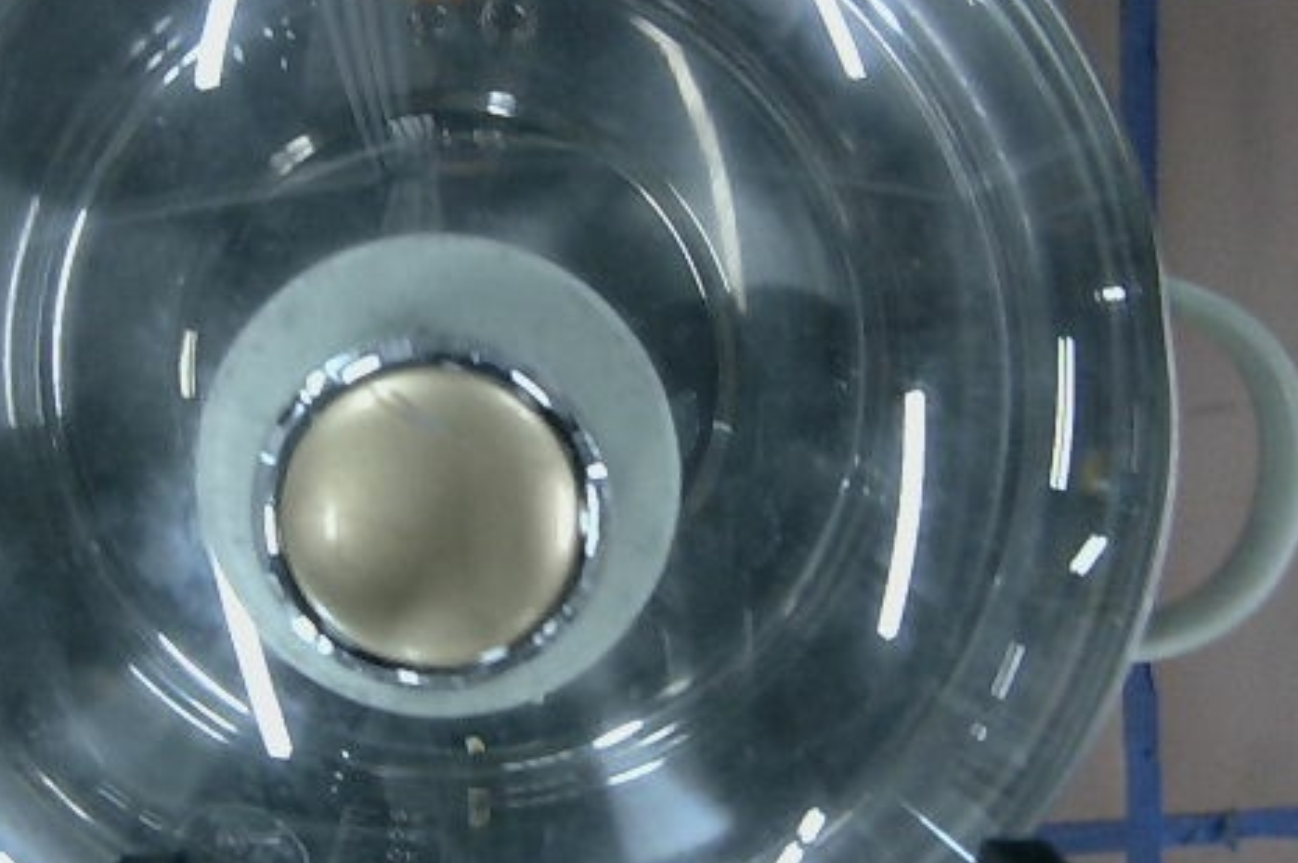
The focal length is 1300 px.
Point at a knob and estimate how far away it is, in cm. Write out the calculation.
Location: (433, 516)
Opposite edges: (320, 407), (536, 624)
Size in pixels = √((536 − 320)² + (624 − 407)²) = 306 px
Real size ≈ 3.8 cm
Depth = focal length × real size / size in pixels = 1300 × 3.8 / 306 = 16.1 cm
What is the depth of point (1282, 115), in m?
0.340
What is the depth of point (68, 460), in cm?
29.3
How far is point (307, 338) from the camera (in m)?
0.175
